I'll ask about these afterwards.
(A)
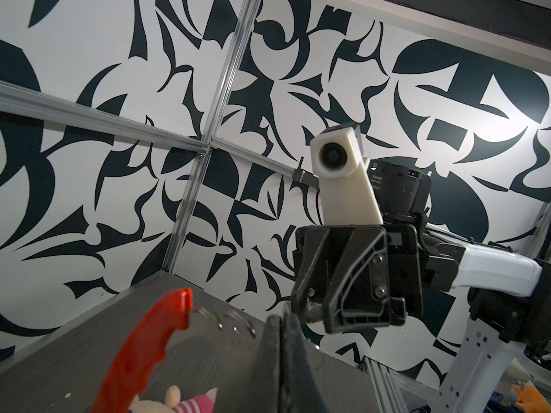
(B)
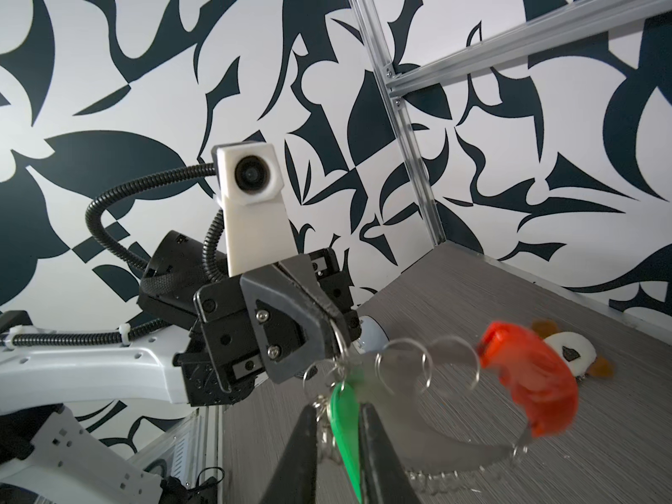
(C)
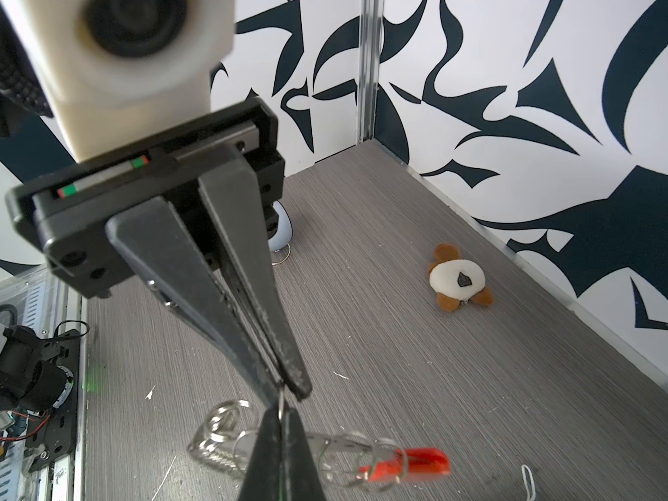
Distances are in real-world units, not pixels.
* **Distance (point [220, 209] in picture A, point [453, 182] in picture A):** 73.5 centimeters.
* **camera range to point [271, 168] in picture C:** 13.1 centimeters.
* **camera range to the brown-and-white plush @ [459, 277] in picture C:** 47.3 centimeters.
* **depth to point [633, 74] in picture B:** 31.2 centimeters.
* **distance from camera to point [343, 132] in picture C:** 78.8 centimeters.
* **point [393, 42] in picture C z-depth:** 62.4 centimeters.
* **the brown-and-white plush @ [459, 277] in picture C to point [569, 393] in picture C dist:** 17.5 centimeters.
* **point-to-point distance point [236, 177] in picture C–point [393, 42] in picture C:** 65.6 centimeters.
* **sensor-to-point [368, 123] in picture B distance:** 69.3 centimeters.
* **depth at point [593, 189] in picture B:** 41.2 centimeters.
